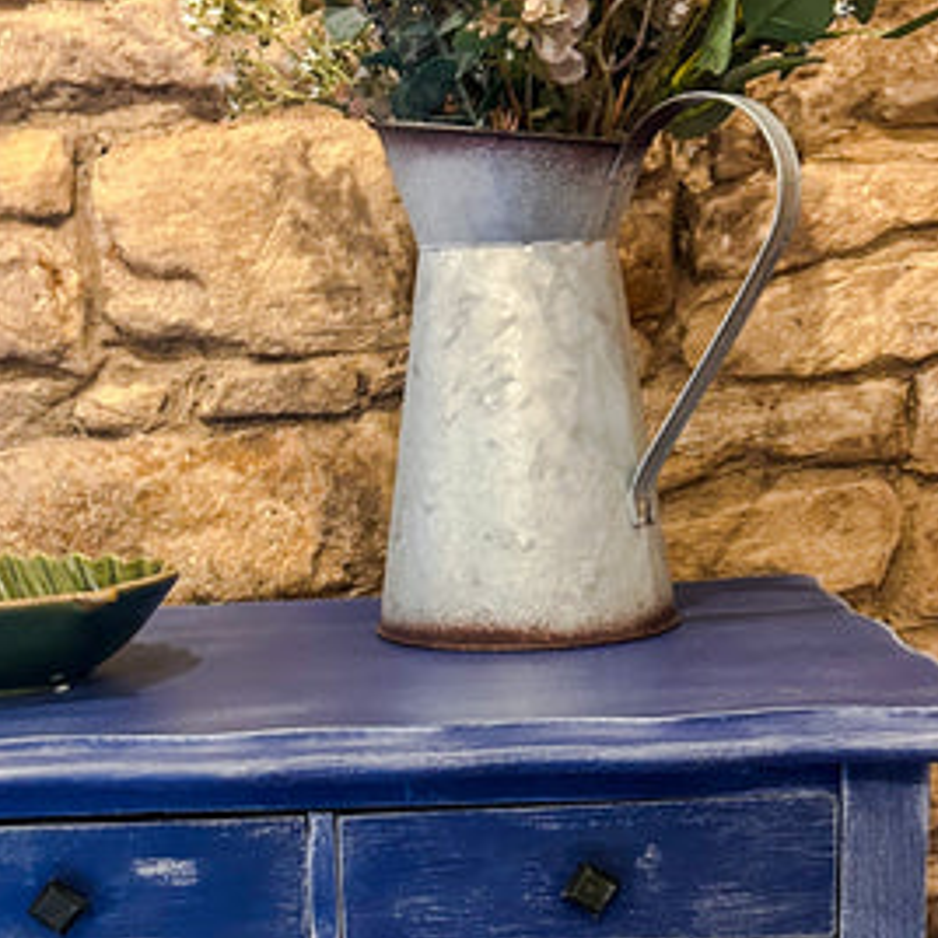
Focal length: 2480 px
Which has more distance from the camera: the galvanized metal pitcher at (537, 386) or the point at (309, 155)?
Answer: My answer is the point at (309, 155).
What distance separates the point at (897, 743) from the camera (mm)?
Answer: About 1005 mm.
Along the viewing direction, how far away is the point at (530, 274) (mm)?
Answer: I'd estimate 1128 mm.
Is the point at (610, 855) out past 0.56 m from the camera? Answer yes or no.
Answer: Yes
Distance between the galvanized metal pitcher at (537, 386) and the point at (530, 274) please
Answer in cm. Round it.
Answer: About 5 cm.
